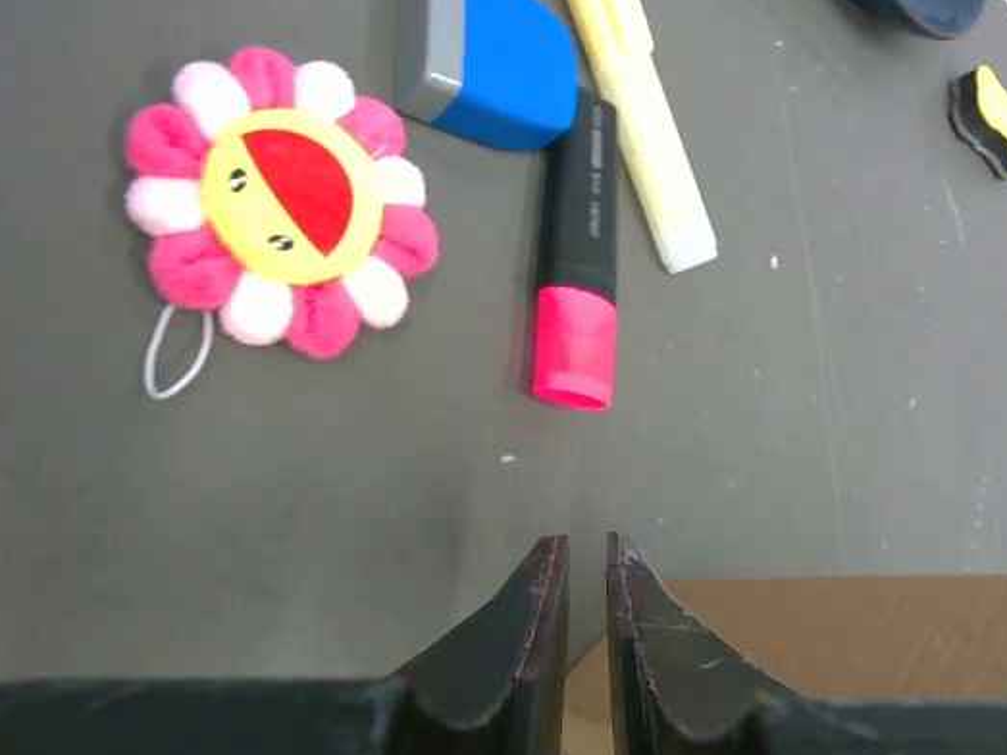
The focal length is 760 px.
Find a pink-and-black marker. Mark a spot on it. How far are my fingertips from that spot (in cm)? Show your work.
Where the fingertips would meet: at (584, 555), depth ≈ 14.9 cm
Pink-and-black marker: at (576, 272), depth ≈ 22.7 cm
Ahead = object depth - fingertip depth = 22.7 - 14.9 = 7.8 cm
Right of the fingertips ≈ -0.2 cm
Down from the fingertips ≈ -7.5 cm
Distance = √(ahead² + right² + down²) = √(7.8² + (-0.2)² + (-7.5)²) = 10.8 cm
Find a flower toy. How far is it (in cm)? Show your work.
Location: (276, 195)
Edges: (231, 60), (301, 350)
Size in the image = √((301 - 231)² + (350 - 60)²) = 298 px
True size ≈ 6.8 cm
Depth = focal length × true size / size in the image = 760 × 6.8 / 298 = 17.3 cm
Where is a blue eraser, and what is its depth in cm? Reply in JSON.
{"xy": [486, 62], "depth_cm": 20.9}
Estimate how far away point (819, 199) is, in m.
0.34
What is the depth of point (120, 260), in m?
0.17
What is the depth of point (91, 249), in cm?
16.3
